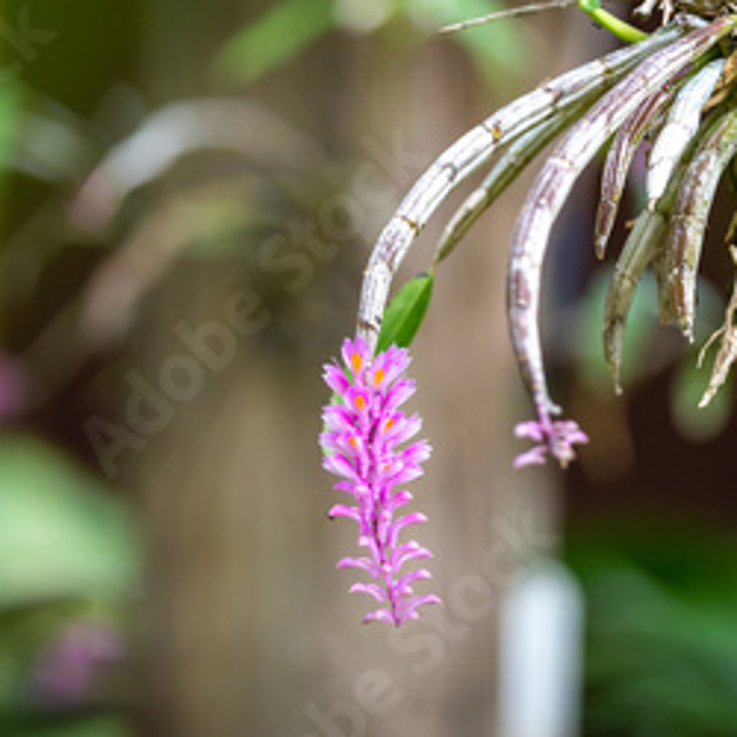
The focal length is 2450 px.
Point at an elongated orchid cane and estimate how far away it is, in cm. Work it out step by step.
Location: (546, 213)
Edges: (517, 461), (717, 19)
Span in pixels = √((717 - 517)² + (461 - 19)²) = 485 px
Actual span ≈ 11.5 cm
Distance from the camera = focal length × actual span / span in pixels = 2450 × 11.5 / 485 = 58.1 cm
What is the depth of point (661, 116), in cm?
60.4
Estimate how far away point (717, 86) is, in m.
0.606
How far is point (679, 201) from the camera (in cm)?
58.9
